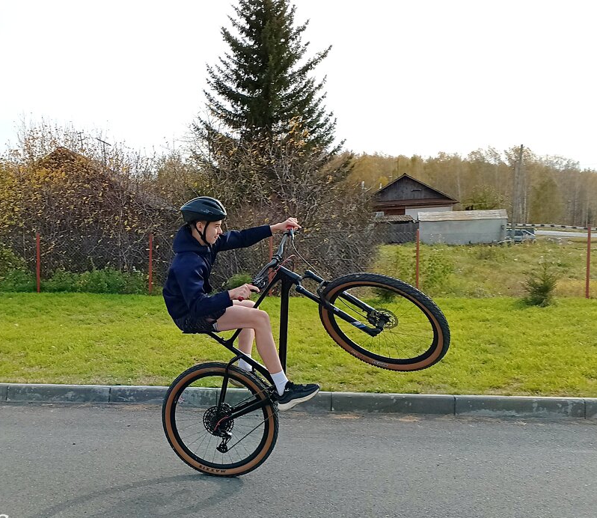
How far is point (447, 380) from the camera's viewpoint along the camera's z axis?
681 centimetres

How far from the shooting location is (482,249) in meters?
24.9

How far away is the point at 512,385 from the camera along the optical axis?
670 cm

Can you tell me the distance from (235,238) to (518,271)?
654 inches

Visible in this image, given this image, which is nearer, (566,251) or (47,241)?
(47,241)

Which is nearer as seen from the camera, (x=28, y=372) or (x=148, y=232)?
(x=28, y=372)

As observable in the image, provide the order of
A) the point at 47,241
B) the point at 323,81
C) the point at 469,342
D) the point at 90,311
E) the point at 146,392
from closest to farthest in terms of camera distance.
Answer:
the point at 146,392 < the point at 469,342 < the point at 90,311 < the point at 47,241 < the point at 323,81

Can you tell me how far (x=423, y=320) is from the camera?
14.1ft

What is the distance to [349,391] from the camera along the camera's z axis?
6467mm

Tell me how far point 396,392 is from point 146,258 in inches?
382

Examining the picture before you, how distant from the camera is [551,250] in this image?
25.4 m

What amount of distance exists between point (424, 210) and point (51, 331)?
54709 mm

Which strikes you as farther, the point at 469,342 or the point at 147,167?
the point at 147,167

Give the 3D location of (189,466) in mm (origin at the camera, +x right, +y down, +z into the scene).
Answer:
(-865, 1647, 4586)

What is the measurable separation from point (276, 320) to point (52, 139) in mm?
10187

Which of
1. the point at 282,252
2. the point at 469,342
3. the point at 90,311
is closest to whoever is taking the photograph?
the point at 282,252

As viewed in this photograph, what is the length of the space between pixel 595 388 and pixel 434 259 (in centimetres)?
776

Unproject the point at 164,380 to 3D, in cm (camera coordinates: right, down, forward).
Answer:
(-161, 147, 695)

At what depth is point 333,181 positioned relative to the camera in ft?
58.8

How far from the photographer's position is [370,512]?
3.82 m

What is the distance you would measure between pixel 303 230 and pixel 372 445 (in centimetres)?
899

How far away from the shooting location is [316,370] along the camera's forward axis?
7.31 m

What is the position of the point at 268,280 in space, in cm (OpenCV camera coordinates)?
(-23, 16, 435)
